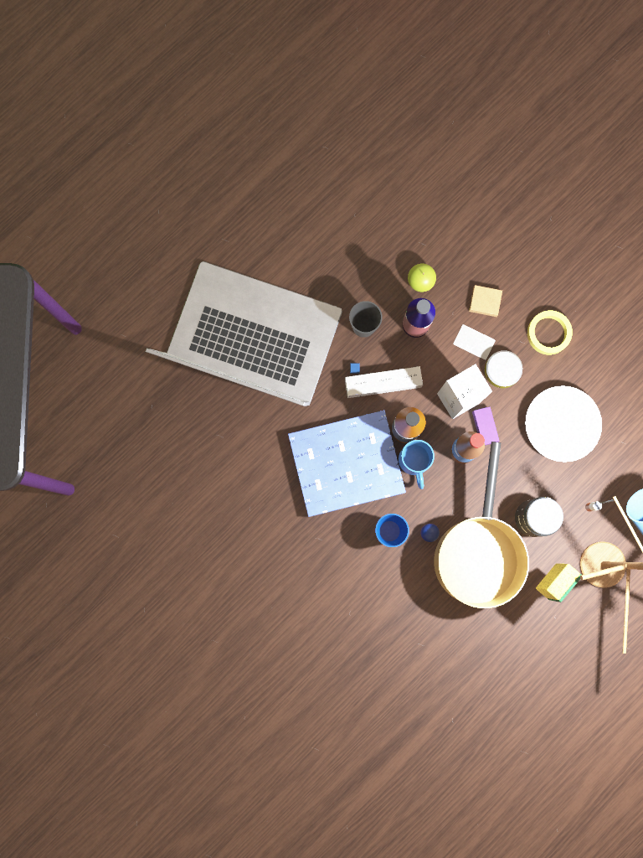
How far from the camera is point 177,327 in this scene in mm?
2453

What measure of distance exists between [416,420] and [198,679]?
771mm

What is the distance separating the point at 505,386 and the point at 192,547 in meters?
0.815

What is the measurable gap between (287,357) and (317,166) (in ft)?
1.562

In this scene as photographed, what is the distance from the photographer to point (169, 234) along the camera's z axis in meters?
2.492

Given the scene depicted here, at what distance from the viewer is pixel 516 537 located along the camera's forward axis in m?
2.329

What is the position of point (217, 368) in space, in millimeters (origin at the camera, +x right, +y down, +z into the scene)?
(-244, -142, 2442)

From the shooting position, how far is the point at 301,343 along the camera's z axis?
2.450 meters

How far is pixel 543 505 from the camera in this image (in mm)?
2289

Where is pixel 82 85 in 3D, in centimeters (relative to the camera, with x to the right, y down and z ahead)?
(-58.2, -83.5, 253.5)

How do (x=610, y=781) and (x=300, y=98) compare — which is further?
(x=300, y=98)

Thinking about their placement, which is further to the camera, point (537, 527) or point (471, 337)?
point (471, 337)

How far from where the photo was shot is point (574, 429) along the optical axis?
243.6 centimetres

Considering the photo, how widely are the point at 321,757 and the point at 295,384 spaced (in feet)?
2.793

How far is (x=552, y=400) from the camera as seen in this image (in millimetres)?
2435

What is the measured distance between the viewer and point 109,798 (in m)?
2.336
